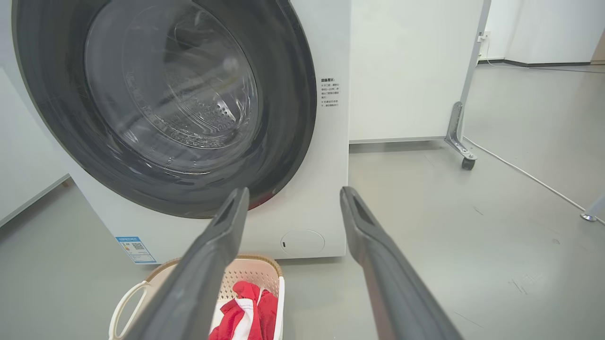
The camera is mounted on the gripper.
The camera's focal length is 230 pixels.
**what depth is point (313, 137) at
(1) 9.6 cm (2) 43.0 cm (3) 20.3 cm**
2

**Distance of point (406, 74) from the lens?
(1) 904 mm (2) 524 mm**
1

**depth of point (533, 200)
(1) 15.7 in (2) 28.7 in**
2

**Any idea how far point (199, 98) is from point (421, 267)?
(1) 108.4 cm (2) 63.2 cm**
2

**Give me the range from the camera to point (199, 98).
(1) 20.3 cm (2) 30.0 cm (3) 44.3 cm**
3

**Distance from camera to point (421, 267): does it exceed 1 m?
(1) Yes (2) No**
2

